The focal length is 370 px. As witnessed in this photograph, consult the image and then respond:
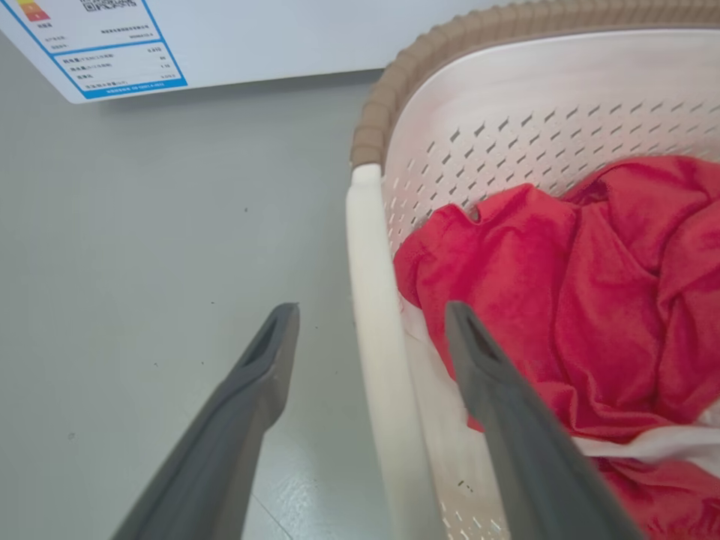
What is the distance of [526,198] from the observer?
0.231 meters

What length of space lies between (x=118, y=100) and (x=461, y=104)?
0.253m

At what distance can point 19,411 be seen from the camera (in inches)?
8.64

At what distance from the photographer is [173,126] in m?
0.271

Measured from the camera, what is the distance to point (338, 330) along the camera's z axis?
238 mm

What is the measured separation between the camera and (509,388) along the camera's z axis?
2.82 inches

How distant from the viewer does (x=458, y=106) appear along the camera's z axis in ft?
0.522

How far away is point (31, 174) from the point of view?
0.841ft

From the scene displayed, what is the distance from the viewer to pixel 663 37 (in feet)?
0.473

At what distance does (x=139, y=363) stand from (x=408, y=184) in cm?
19.6

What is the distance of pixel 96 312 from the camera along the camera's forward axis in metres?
0.237

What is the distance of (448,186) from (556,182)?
7.9 cm

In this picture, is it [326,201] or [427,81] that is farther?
[326,201]

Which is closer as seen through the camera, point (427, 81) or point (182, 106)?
point (427, 81)

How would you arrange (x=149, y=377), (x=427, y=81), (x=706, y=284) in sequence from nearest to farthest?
(x=427, y=81), (x=706, y=284), (x=149, y=377)

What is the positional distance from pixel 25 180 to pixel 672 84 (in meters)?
0.389

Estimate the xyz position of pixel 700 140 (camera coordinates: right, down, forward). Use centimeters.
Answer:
(19.8, -7.6, 19.9)

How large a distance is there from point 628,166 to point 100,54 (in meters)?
0.331

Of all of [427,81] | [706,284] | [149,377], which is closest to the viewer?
[427,81]

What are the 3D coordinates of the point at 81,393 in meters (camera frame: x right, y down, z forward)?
(-0.170, 0.075, 0.224)

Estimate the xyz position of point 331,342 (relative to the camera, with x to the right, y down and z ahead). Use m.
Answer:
(-0.018, 0.047, 0.236)

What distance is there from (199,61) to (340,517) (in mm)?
298

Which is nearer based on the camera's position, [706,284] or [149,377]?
[706,284]
